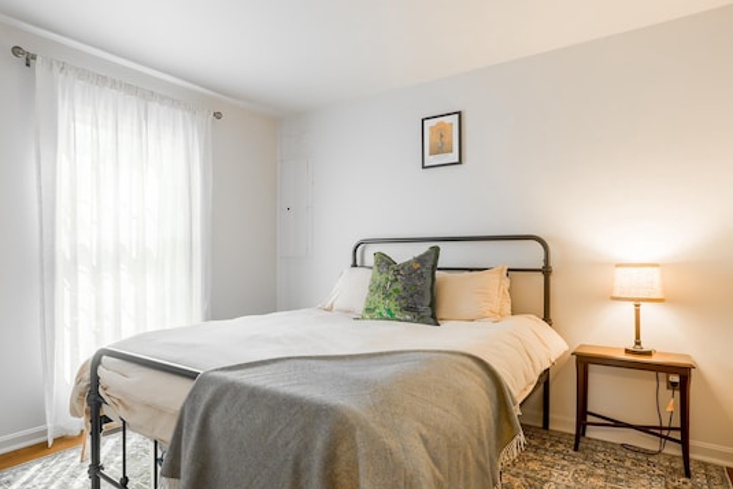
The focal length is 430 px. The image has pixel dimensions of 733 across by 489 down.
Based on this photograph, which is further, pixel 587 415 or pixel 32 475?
pixel 587 415

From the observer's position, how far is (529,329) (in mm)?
2462

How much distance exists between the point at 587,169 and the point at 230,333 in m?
2.42

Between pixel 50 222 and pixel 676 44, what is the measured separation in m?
3.86

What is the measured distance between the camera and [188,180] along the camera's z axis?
3367 millimetres

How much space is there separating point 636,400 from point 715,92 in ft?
6.02

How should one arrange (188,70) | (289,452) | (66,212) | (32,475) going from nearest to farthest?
1. (289,452)
2. (32,475)
3. (66,212)
4. (188,70)

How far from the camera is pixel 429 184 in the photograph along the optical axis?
3463 mm

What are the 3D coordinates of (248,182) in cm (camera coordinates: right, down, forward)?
(-111, -58, 402)

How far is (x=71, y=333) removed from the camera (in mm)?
2599

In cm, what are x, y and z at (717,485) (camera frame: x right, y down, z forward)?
(173, 120, 216)

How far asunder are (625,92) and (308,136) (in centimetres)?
258

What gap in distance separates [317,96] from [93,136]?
179cm

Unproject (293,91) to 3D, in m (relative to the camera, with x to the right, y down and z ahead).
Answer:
(-0.62, -1.29, 3.65)

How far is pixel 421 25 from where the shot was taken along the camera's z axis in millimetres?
2625

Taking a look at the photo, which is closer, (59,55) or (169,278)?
(59,55)

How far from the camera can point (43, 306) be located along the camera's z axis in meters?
2.49

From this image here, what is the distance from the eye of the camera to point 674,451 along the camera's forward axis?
8.30 ft

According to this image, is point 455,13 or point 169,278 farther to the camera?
point 169,278

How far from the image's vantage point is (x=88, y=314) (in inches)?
106

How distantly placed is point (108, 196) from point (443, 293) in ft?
7.64

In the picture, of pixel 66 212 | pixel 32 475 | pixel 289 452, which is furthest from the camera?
pixel 66 212

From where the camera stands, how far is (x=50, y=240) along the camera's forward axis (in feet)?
8.28
